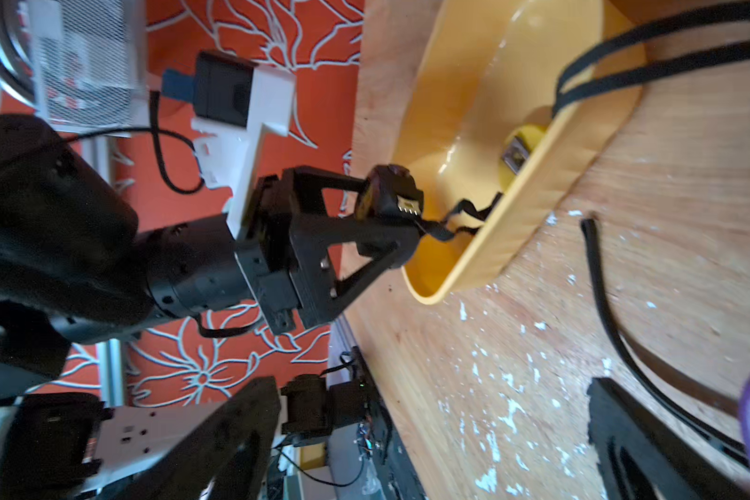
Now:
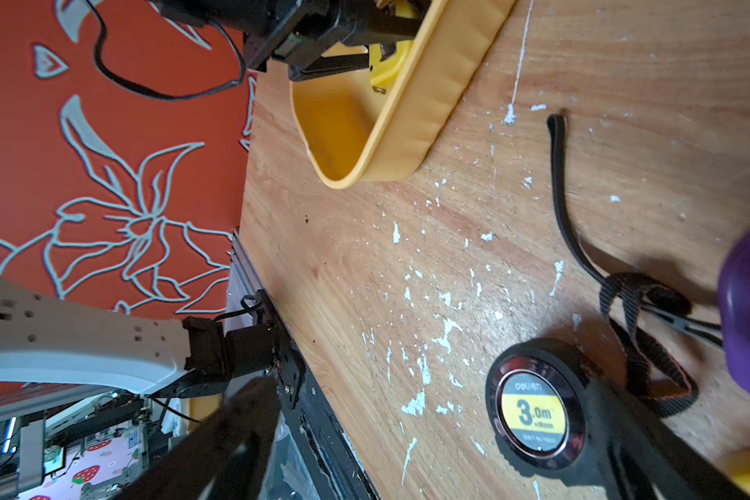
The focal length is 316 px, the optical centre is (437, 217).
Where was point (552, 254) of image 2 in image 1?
[599, 350]
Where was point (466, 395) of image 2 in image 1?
[532, 479]
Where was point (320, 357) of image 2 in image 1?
[404, 418]
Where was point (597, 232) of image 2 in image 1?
[639, 336]
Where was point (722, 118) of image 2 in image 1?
[741, 240]
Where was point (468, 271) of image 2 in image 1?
[526, 356]
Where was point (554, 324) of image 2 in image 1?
hidden
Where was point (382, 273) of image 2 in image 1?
[452, 346]
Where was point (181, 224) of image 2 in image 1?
hidden
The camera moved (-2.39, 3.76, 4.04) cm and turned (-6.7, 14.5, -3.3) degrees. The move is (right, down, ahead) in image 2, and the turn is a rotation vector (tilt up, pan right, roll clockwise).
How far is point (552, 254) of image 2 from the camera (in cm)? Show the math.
Match in image 1: (599, 350)
Lens distortion: small, but non-square pixels can throw off triangulation
Depth ≈ 18.8 cm
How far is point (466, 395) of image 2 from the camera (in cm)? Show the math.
Match in image 1: (532, 479)
Lens distortion: small, but non-square pixels can throw off triangulation
Depth ≈ 23.2 cm
